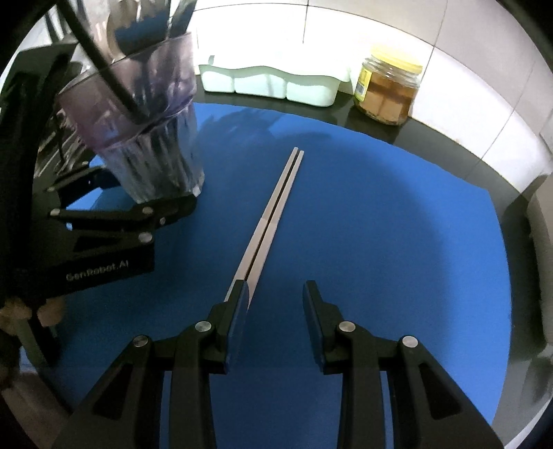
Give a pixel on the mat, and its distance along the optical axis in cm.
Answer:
(397,225), 16.7 cm

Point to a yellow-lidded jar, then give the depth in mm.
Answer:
[389, 90], 201 mm

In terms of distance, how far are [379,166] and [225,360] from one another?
0.722ft

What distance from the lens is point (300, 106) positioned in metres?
0.253

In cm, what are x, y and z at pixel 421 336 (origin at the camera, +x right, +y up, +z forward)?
(11.1, -8.1, 12.2)

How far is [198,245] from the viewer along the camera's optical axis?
15.0 centimetres

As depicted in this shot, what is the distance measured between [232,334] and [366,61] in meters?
0.325

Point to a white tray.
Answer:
(273, 81)

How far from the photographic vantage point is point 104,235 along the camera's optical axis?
7.6 cm

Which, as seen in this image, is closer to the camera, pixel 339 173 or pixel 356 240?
pixel 356 240

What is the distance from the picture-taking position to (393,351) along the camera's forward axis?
0.216ft

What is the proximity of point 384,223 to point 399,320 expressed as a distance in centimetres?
8.3

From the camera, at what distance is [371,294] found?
138 millimetres

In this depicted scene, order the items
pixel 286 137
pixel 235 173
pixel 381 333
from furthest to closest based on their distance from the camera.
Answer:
1. pixel 286 137
2. pixel 235 173
3. pixel 381 333

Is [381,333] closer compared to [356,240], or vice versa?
[381,333]

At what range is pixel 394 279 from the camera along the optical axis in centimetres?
14.4

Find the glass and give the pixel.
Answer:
(152, 138)

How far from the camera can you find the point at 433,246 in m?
0.159

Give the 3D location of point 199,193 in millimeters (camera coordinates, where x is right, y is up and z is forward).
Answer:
(-66, 32, 172)

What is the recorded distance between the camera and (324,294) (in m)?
0.138
